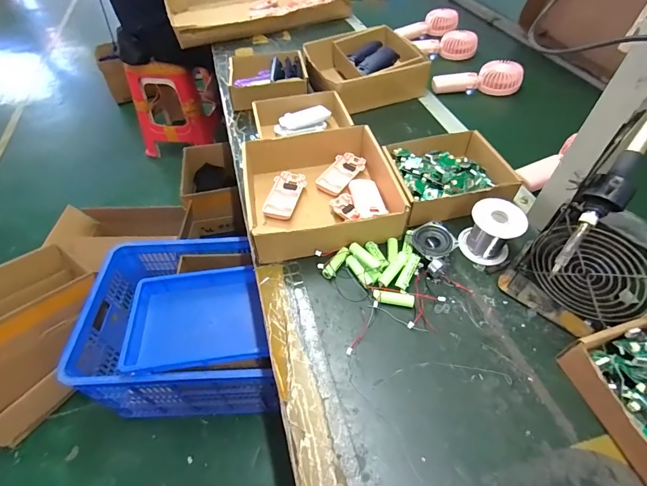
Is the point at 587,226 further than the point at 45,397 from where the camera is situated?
No

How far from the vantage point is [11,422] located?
86.0cm

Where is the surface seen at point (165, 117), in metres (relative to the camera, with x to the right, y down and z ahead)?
(-0.780, -0.618, 1.695)

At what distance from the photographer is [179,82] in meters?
1.442

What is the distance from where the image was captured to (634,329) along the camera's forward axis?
36.6 cm

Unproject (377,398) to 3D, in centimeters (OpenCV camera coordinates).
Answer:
(5.7, 16.4, 37.5)

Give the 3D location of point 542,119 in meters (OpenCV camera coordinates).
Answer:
(0.432, -0.243, 0.700)

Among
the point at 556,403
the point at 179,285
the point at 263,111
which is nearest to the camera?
the point at 556,403

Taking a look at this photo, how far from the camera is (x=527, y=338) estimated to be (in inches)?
16.21

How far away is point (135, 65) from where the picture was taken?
1.347m

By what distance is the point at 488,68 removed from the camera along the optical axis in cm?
74.0

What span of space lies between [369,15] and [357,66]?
1.899 ft

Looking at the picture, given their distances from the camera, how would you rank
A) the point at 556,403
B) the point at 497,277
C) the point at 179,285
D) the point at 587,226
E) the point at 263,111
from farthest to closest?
the point at 179,285 → the point at 263,111 → the point at 497,277 → the point at 556,403 → the point at 587,226

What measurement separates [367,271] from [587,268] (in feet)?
0.777

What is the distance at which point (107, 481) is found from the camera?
0.874 meters

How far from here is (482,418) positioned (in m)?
0.355

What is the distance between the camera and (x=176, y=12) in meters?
1.006

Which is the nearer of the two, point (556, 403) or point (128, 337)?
point (556, 403)

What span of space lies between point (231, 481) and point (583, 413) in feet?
2.594

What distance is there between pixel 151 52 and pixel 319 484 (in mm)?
1548

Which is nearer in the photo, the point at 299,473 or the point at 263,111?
the point at 299,473

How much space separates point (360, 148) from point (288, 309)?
0.999 ft

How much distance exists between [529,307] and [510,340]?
52mm
